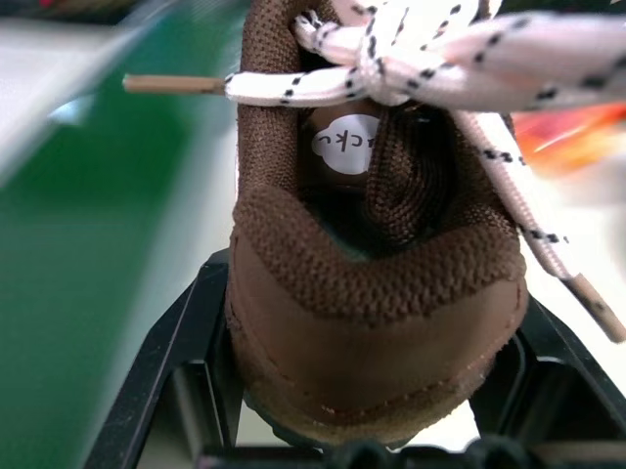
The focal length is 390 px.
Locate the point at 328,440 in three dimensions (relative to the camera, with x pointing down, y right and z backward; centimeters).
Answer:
(3.5, 0.3, -6.5)

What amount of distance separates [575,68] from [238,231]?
0.163 ft

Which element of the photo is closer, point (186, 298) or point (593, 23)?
point (593, 23)

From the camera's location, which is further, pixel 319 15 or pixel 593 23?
pixel 319 15

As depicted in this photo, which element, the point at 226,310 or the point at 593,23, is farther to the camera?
the point at 226,310

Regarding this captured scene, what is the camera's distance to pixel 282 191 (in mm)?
63

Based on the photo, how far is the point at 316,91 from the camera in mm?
63

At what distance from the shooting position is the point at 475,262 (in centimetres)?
5.4

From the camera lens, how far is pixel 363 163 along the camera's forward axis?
3.13 inches

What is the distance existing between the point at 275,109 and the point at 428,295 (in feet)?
0.139

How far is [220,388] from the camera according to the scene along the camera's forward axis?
65 mm

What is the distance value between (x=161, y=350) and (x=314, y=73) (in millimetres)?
52

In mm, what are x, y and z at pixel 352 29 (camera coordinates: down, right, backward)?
(-33, 7, -61)

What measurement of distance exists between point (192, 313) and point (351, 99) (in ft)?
0.151

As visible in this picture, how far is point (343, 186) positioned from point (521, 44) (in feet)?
0.138

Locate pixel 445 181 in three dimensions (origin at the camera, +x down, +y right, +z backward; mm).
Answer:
(-10, 24, -69)

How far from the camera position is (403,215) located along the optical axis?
2.83 inches

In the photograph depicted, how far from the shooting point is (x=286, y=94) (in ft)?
0.217

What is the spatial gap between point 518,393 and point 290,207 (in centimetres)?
5.1

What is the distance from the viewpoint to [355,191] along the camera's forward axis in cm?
8.1

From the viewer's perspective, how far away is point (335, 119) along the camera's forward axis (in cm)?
7.8
